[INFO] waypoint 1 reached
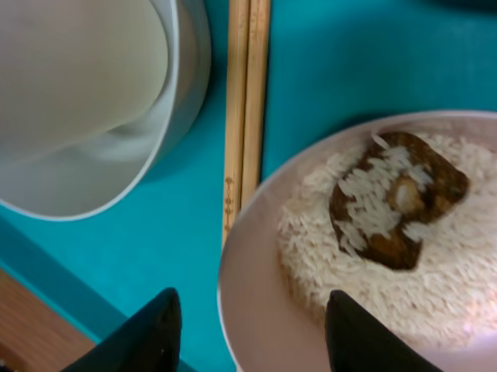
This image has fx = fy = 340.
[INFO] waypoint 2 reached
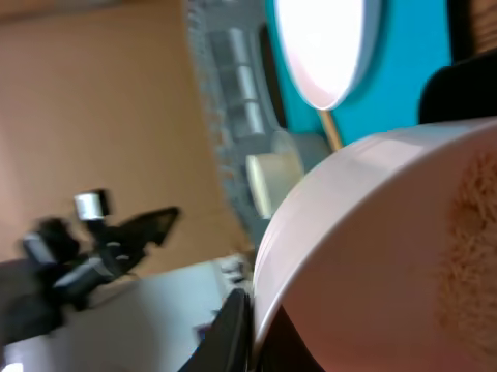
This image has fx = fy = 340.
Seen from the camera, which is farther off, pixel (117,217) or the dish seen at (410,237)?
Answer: pixel (117,217)
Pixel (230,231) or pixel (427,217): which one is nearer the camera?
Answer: pixel (427,217)
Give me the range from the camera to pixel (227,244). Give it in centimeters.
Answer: 103
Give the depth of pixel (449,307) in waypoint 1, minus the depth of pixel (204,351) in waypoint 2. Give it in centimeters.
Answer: 6
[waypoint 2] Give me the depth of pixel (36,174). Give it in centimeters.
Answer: 91
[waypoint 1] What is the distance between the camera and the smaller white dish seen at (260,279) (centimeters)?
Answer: 12
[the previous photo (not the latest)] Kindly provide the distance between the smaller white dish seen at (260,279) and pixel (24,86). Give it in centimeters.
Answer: 9
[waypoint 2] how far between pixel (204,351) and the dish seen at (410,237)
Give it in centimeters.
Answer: 9
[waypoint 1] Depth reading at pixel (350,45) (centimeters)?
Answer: 12
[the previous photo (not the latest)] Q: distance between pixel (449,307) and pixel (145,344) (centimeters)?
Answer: 11
